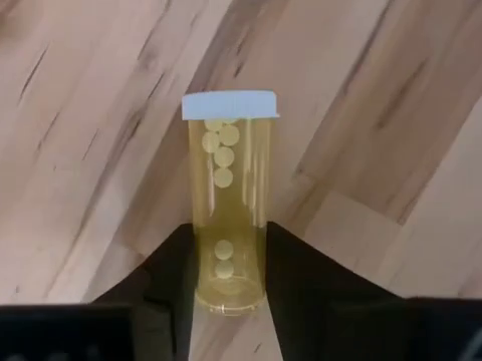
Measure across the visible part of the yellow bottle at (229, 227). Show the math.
Actual span ~ 6.7 cm
Edge pixels: (229, 90), (229, 315)
Apparent span = 315 - 90 = 225 px
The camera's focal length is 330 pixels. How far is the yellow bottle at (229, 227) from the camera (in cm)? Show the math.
Distance = focal length * actual span / apparent span = 330 * 6.7 / 225 = 9.8 cm
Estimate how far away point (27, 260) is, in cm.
10.6
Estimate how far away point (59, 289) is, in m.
0.108
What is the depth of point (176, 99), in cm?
10.1
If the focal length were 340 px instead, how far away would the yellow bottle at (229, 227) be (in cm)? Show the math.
Distance = focal length * actual span / apparent span = 340 * 6.7 / 225 = 10.1 cm
